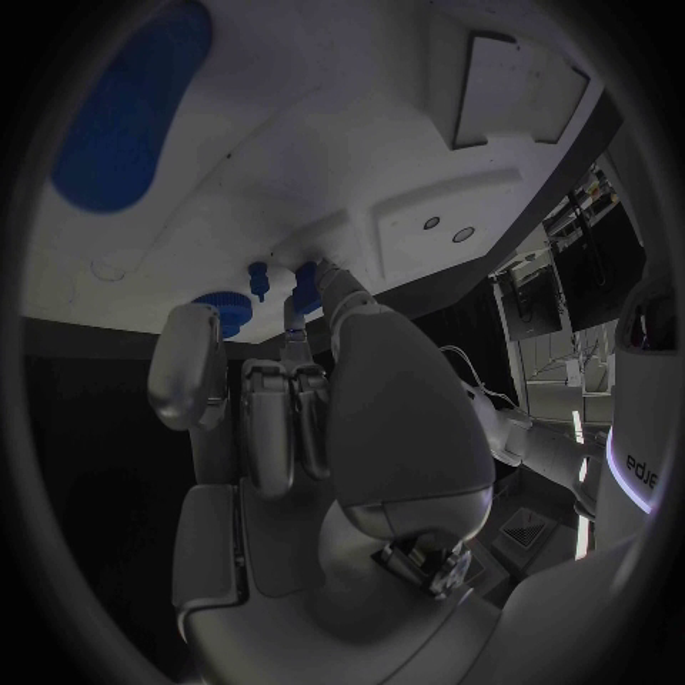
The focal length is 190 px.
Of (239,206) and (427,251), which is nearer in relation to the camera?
(239,206)

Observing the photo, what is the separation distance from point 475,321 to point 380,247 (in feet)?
4.81

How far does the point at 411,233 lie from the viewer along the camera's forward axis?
0.13 m

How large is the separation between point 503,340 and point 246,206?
5.394ft

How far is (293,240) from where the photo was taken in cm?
11.1

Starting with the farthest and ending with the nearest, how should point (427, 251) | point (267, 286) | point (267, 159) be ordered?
point (427, 251), point (267, 286), point (267, 159)

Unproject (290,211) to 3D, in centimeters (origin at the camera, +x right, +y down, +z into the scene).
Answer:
(-2.6, -5.7, 9.3)

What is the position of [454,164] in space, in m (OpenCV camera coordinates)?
(0.067, -0.082, 0.080)

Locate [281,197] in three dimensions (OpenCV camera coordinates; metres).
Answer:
(-0.028, -0.057, 0.083)

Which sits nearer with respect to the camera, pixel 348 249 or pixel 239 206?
pixel 239 206

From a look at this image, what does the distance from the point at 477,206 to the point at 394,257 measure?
0.08 meters

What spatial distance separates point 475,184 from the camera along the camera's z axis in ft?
0.29

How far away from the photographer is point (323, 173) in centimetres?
7.7

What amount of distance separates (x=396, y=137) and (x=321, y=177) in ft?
0.12

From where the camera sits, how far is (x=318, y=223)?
10.7 centimetres

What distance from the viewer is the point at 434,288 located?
0.34m

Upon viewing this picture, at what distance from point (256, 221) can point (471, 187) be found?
0.440ft

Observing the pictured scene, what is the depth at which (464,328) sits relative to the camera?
48.68 inches

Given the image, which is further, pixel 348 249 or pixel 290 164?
pixel 348 249

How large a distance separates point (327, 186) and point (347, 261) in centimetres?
6.3

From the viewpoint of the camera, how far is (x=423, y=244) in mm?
149

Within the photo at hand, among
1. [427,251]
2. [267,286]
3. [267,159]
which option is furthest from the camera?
[427,251]

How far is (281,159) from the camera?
0.06 metres
